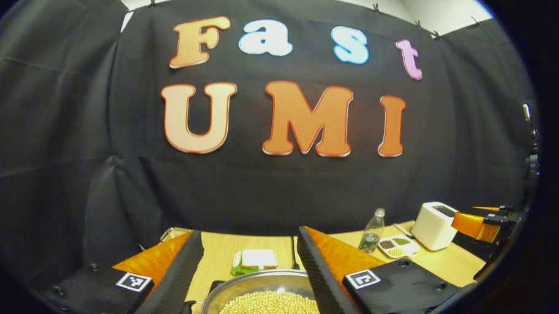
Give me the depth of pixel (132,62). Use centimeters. 59.3 cm
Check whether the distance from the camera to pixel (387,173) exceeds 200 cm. no
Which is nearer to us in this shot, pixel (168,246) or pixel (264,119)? pixel (168,246)
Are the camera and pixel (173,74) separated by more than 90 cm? no
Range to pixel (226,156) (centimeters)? 73.4 cm
